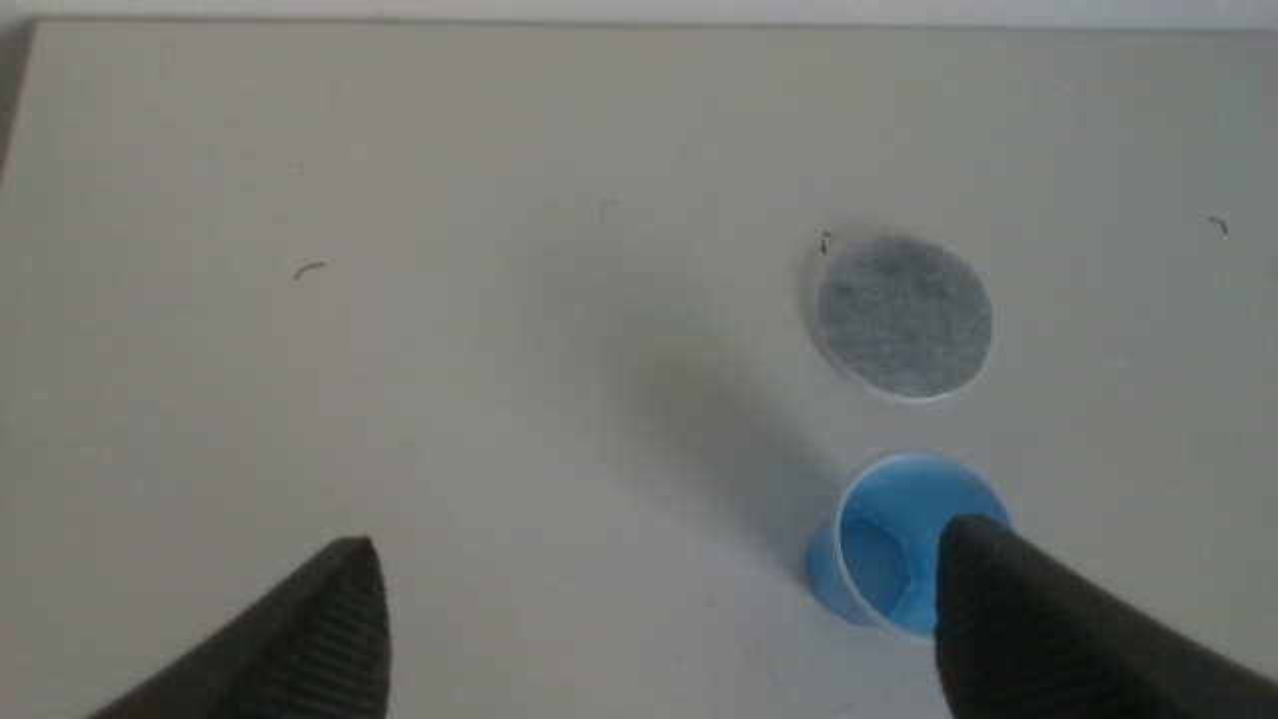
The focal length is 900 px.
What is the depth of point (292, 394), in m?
0.412
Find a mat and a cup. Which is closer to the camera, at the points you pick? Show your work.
Mat: pixel (901, 316), depth: about 45.8 cm
Cup: pixel (909, 570), depth: about 40.3 cm
Depths: 40.3 < 45.8
Closer to the camera: cup
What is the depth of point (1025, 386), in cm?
45.8
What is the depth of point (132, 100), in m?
0.465
